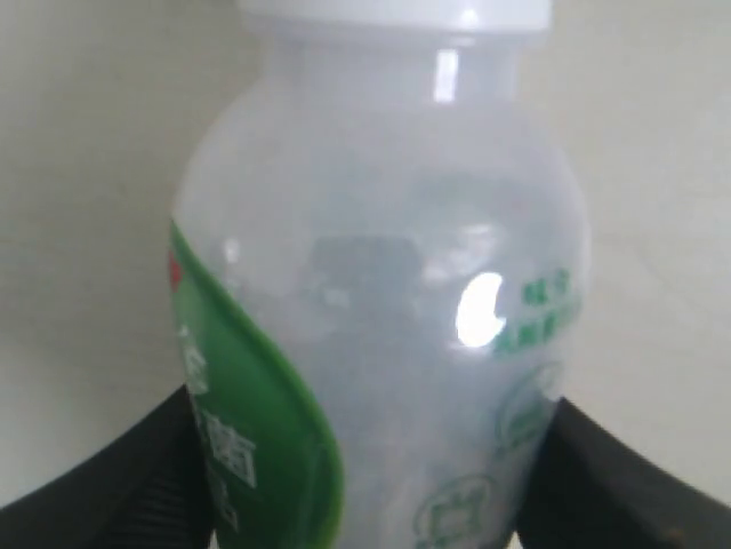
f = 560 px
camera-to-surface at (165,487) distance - 8.1 cm
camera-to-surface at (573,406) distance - 9.9 cm
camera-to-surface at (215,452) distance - 8.2 cm
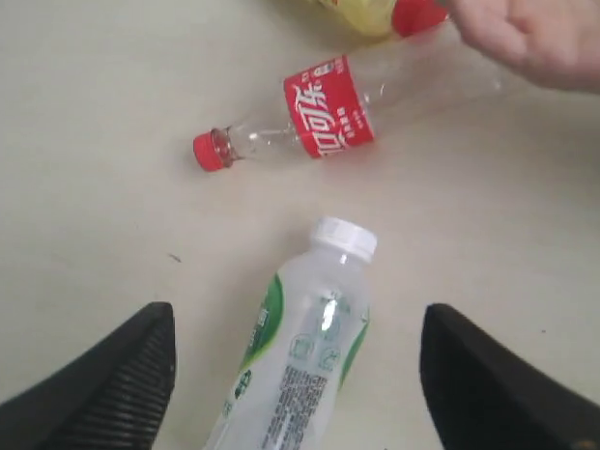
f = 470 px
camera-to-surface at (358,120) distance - 30.5 cm
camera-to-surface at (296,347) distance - 25.5 cm
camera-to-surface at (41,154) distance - 49.3 cm
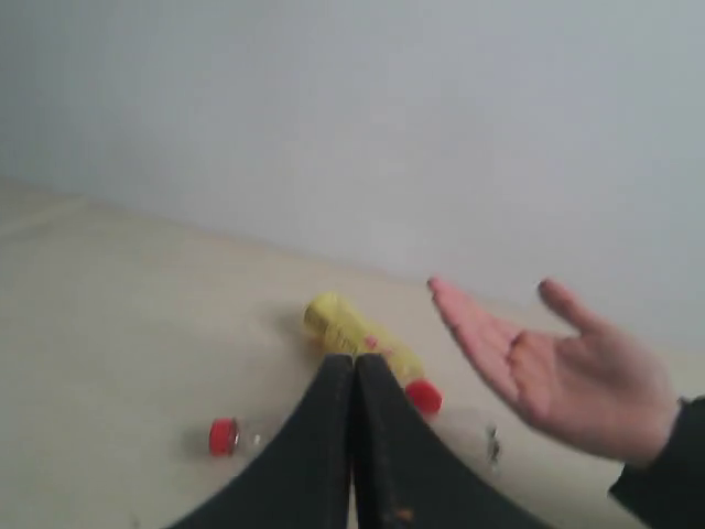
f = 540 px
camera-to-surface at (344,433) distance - 8.7 cm
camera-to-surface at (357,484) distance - 10.4 cm
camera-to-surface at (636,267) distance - 64.0 cm
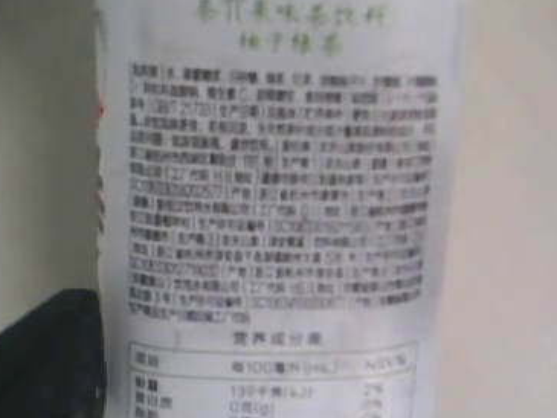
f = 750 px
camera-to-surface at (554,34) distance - 16.7 cm
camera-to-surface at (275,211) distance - 11.3 cm
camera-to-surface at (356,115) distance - 10.9 cm
